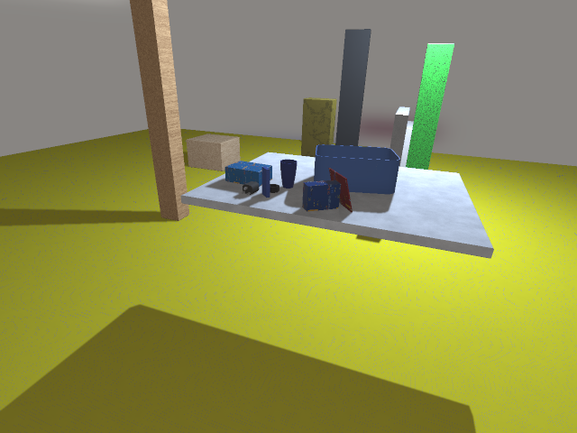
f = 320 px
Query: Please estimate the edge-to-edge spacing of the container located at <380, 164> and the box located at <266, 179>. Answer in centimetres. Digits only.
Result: 19
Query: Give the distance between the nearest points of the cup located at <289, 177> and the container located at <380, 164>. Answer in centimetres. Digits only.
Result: 7
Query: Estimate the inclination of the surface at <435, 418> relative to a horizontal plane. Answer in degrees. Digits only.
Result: 0
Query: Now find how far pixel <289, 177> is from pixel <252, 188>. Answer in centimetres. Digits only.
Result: 15
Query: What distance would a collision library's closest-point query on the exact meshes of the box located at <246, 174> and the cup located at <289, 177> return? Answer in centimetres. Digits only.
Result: 6
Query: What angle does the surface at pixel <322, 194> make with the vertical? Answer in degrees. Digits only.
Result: 0
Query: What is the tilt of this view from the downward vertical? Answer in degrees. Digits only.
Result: 66
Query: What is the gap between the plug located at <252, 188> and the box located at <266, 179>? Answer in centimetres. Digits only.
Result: 2
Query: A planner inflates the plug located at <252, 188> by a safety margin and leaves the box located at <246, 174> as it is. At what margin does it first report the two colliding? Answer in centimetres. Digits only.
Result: 4
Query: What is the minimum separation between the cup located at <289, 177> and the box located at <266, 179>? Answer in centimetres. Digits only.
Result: 9
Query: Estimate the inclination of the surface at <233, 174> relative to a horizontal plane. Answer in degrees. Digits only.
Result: 90
